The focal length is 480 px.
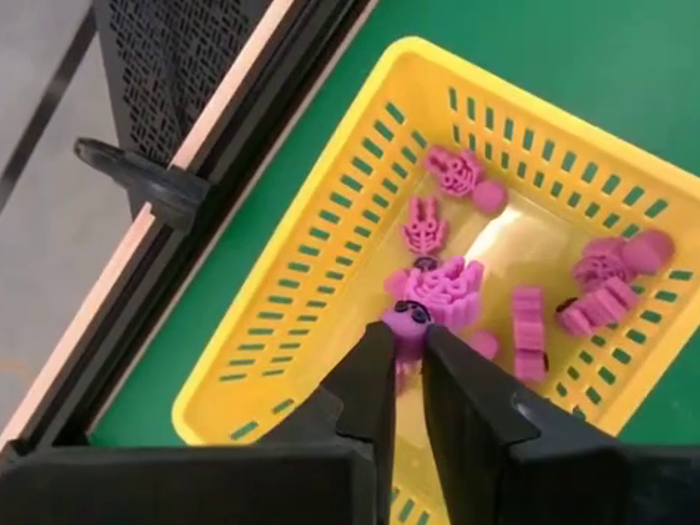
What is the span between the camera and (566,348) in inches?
6.76

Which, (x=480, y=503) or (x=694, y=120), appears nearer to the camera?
(x=480, y=503)

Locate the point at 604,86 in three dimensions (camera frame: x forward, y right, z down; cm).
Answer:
(18.6, 10.1, -7.0)

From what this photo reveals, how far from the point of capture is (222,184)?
8.08 inches

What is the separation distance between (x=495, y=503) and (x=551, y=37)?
19.0cm

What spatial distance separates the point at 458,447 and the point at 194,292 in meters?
0.192

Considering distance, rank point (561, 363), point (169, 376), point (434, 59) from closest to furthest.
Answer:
point (434, 59) → point (561, 363) → point (169, 376)

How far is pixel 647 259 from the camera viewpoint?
134 mm

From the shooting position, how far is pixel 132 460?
0.036m

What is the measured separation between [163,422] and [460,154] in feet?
0.632

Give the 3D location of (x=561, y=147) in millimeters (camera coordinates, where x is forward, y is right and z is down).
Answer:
(122, 55, -30)

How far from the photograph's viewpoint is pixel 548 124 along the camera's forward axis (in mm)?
117

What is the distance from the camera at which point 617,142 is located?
110mm

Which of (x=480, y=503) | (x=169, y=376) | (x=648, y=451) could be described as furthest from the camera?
(x=169, y=376)

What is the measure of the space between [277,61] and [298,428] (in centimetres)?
16.9

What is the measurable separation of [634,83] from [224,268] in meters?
0.195

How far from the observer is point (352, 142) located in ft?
0.442

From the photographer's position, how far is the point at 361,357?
8.6cm

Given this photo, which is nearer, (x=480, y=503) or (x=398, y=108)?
(x=480, y=503)

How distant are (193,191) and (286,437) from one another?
13.0 centimetres

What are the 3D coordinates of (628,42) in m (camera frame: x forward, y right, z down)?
(0.186, 0.110, -0.087)

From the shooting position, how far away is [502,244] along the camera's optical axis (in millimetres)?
187

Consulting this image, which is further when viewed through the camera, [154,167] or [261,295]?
[154,167]
